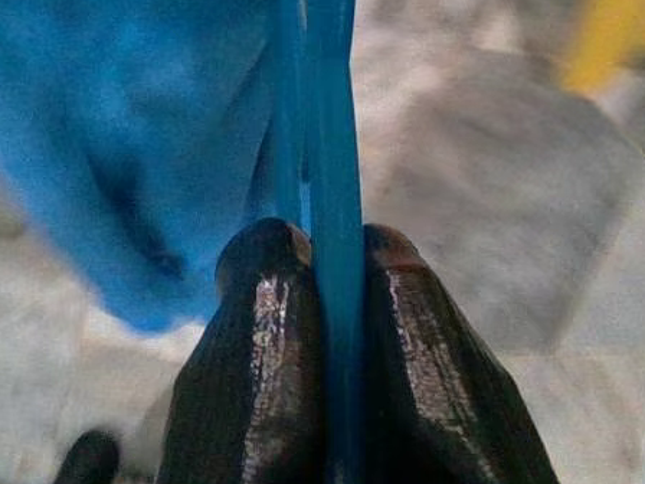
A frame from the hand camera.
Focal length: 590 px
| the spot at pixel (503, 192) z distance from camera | 0.830 m |
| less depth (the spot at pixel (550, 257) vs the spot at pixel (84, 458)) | the spot at pixel (84, 458) |
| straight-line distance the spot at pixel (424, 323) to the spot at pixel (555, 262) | 0.772 m |
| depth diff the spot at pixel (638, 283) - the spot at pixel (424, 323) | 0.702 m |
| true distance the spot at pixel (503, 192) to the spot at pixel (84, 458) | 0.640 m |
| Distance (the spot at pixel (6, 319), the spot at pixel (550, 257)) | 0.748 m |
